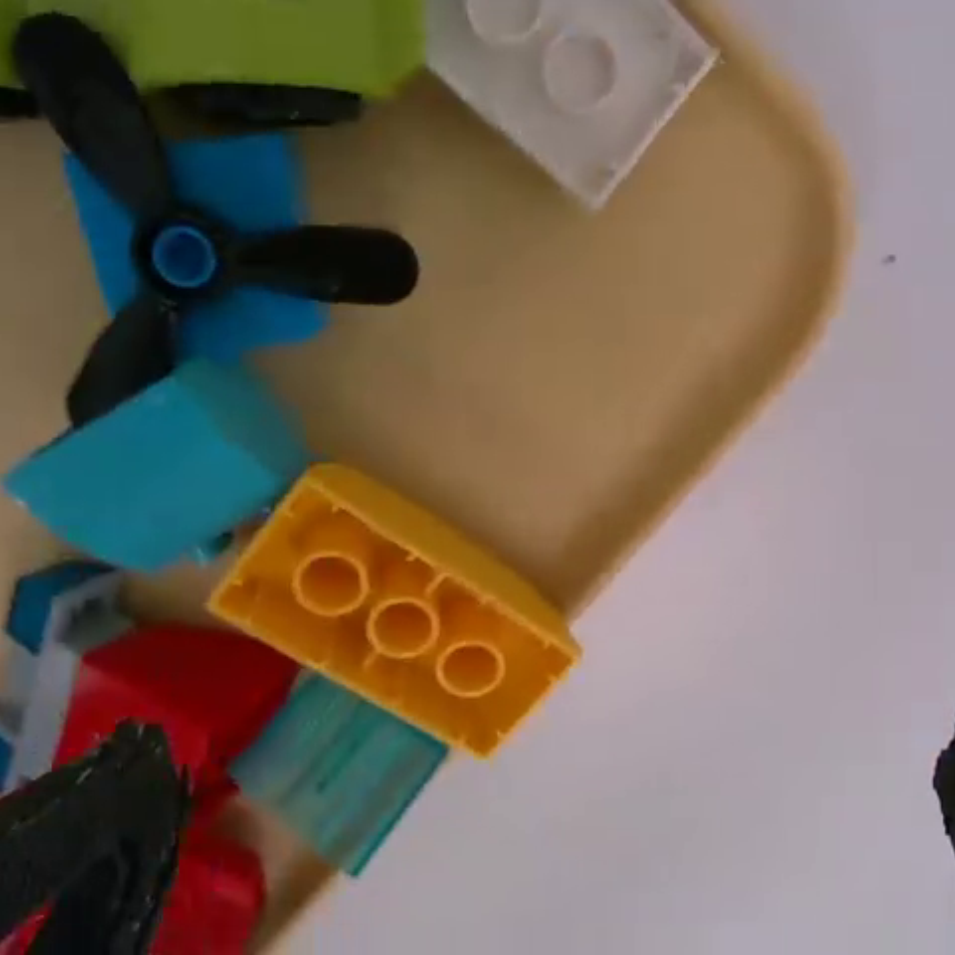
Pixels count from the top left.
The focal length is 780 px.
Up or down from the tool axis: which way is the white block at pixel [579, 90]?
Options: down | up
up
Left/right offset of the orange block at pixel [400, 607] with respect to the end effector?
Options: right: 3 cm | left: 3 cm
left: 3 cm
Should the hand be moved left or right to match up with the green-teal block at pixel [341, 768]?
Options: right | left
left
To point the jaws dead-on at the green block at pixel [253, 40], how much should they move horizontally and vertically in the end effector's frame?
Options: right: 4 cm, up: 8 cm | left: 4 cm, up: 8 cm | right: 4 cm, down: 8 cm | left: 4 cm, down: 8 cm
left: 4 cm, up: 8 cm
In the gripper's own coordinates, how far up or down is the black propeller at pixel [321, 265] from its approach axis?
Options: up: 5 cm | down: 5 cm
up: 5 cm
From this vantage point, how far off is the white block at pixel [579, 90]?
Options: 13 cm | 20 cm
13 cm
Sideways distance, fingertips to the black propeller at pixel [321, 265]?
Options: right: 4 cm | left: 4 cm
left: 4 cm
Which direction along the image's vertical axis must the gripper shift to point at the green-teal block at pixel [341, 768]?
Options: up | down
down
